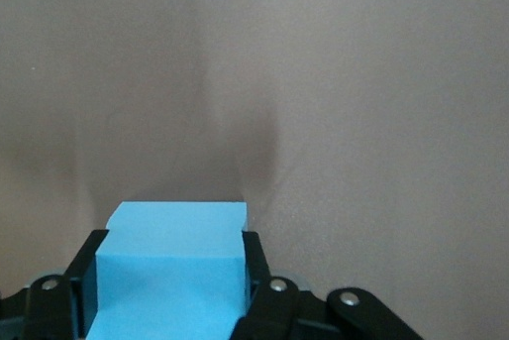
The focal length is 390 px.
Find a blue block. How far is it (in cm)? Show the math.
Pixel: (169, 257)
Edges: (97, 279), (246, 279)
Size in pixels = 246 − 97 = 149 px
Real size ≈ 5.0 cm
Distance = focal length × real size / size in pixels = 390 × 5.0 / 149 = 13.1 cm
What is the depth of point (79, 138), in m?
0.188
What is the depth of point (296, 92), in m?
0.181
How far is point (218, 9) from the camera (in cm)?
17.9
